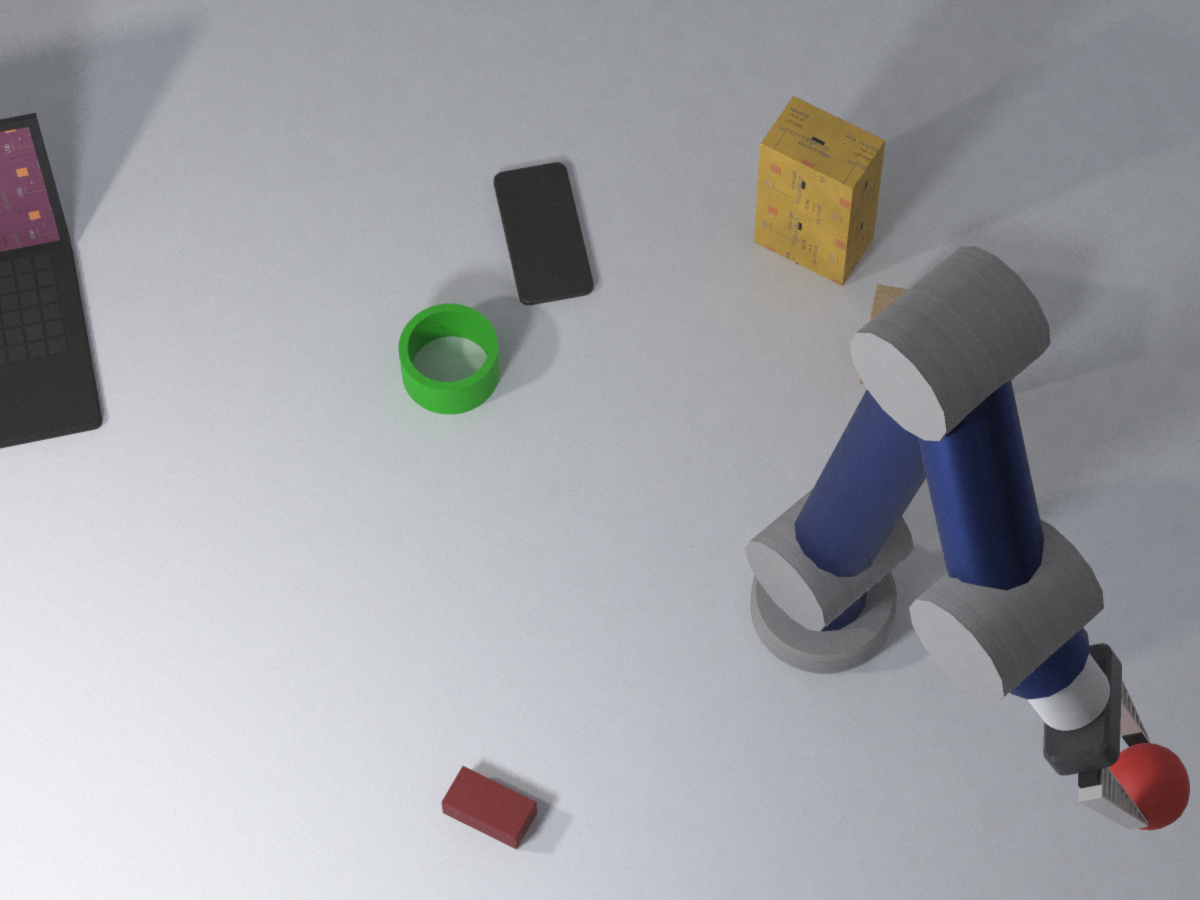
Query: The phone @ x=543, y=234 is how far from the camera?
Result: 10.4 feet.
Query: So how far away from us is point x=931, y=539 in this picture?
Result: 9.9 feet.
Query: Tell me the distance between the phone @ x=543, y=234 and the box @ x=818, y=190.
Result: 1.0 feet.
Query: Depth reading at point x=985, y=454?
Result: 7.9 feet.
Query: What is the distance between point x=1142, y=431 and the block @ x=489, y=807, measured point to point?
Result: 2.3 feet.
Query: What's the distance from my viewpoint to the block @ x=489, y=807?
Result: 9.4 feet.
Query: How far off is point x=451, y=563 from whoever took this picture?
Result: 9.9 feet.
